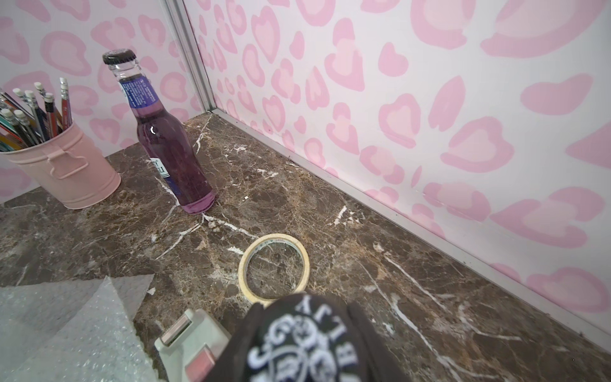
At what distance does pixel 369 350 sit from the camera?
0.218 ft

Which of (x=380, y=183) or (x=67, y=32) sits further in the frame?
(x=67, y=32)

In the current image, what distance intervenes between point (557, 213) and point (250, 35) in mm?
486

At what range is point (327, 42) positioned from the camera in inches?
11.58

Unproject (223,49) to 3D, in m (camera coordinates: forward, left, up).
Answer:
(0.472, 0.177, 0.293)

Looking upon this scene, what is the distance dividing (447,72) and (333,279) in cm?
25.0

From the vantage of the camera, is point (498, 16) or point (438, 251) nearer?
point (498, 16)

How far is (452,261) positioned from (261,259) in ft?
0.824

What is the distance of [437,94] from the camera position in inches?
9.28

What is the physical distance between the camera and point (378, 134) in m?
0.310

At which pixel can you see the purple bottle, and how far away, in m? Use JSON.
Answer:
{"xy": [172, 148], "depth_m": 0.271}

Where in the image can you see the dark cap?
(311, 334)

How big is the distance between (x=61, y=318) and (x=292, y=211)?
30.5 cm

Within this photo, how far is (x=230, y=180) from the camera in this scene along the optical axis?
40.2 centimetres

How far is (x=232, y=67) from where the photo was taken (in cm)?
48.4

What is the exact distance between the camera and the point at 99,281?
276mm

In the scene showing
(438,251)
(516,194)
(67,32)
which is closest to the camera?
(516,194)

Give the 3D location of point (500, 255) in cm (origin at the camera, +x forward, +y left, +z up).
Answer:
(27.4, -25.4, -7.7)

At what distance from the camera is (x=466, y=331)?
0.226 m
